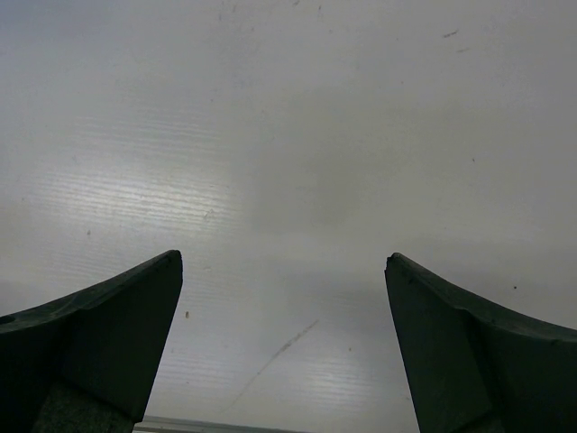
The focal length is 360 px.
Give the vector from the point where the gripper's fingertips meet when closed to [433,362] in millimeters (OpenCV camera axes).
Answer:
(44, 22, -51)

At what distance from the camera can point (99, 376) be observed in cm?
8.8

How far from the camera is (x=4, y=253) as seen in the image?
0.278 m

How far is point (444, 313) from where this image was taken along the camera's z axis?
9.0 centimetres

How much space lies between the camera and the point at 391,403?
27.6cm

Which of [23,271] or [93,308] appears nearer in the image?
[93,308]

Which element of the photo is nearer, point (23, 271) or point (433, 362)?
point (433, 362)

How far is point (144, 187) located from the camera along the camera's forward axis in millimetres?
282

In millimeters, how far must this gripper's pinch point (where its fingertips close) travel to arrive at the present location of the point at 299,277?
135

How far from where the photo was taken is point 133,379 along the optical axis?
0.350 feet

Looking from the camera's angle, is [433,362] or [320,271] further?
[320,271]

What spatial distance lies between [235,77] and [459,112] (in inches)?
7.29

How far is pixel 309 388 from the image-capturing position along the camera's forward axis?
0.276 metres

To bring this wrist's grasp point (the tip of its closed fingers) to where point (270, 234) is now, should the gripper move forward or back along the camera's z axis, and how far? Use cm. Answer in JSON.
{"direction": "forward", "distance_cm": 13.2}

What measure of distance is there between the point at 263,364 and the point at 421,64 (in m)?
0.274

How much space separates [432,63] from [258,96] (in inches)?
5.75

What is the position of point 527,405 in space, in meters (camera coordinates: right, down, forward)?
(0.041, 0.034, 0.061)

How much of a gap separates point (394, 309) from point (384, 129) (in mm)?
186

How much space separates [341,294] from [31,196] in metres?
0.260

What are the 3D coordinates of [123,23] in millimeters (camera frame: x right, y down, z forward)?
(-143, -157, 289)

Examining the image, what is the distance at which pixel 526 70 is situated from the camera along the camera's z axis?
29.1cm

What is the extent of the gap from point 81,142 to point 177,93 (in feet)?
0.284

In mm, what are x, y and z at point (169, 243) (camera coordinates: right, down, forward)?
(-100, 23, 280)

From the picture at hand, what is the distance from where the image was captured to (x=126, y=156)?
0.928ft

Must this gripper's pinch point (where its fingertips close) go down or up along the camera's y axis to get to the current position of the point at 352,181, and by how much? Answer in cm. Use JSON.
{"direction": "up", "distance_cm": 4.5}
